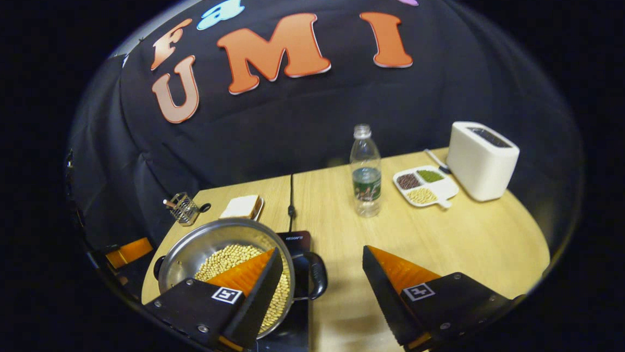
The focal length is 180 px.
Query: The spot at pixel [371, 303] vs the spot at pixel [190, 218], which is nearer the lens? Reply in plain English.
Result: The spot at pixel [371, 303] is the nearer one.
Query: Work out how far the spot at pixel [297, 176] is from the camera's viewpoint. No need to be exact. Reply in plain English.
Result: About 606 mm.
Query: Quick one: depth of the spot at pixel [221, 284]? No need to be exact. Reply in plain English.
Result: The camera is 75 mm from the spot at pixel [221, 284].
